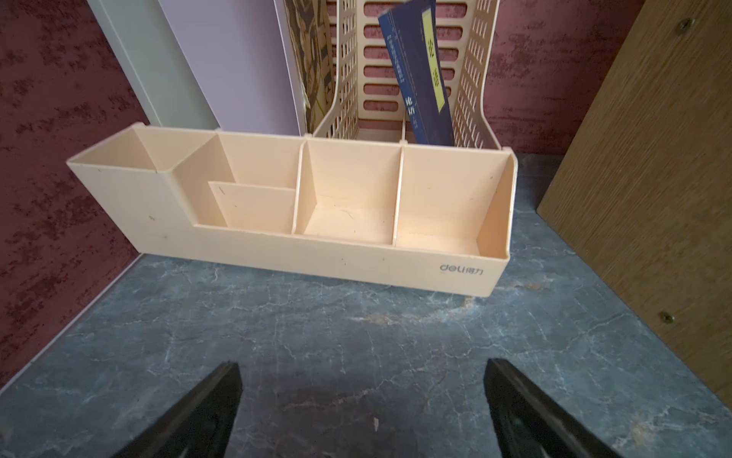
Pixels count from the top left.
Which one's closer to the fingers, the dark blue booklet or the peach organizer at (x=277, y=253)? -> The peach organizer.
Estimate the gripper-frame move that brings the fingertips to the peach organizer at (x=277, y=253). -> Left 2.8 inches / down 1.1 inches / forward 4.7 inches.
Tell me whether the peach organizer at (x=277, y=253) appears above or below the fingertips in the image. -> Above.
